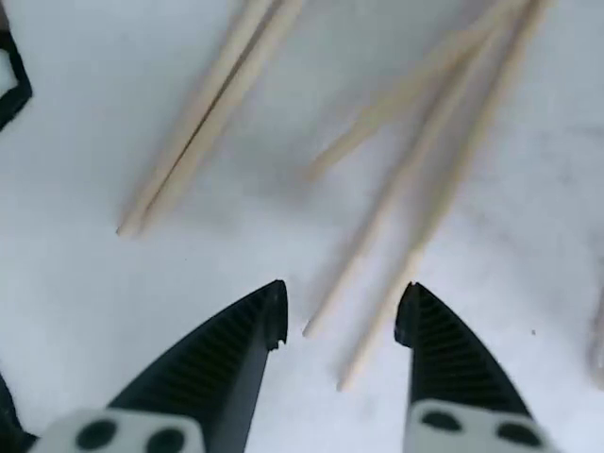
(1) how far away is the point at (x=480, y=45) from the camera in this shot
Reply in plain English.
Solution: The point at (x=480, y=45) lies at roughly 12.3 cm from the camera.
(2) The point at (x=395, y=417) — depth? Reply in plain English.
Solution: In this image, the depth of the point at (x=395, y=417) is roughly 17.7 cm.
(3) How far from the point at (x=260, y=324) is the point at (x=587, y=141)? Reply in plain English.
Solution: The segment joining the point at (x=587, y=141) and the point at (x=260, y=324) has a length of 11.5 cm.
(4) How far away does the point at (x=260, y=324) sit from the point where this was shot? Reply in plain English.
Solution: The distance between the camera and the point at (x=260, y=324) comes out to 11.1 cm.
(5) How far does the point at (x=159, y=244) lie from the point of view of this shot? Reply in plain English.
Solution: The distance between the camera and the point at (x=159, y=244) comes out to 14.4 cm.
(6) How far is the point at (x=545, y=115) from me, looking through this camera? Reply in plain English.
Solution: The point at (x=545, y=115) appears at a camera distance of 13.1 cm.
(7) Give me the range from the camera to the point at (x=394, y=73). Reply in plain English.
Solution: The camera is separated from the point at (x=394, y=73) by 12.5 cm.
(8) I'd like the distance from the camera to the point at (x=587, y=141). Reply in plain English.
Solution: The camera depth at the point at (x=587, y=141) is 13.4 cm.
